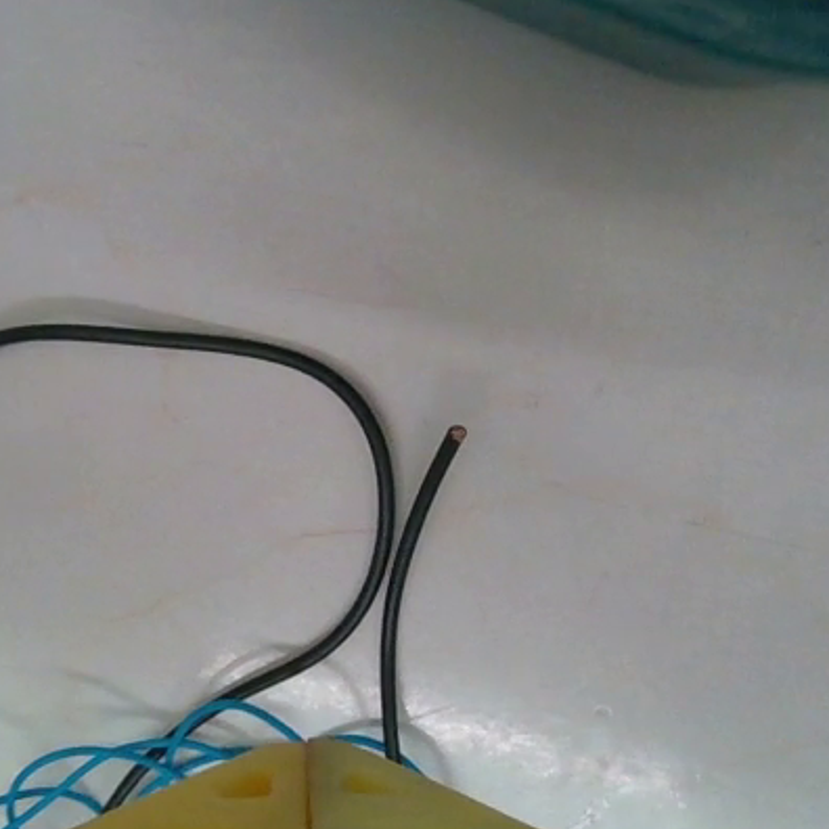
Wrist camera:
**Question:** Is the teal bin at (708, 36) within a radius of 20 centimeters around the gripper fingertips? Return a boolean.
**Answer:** true

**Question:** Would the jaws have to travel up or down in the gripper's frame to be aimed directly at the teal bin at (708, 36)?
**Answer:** up

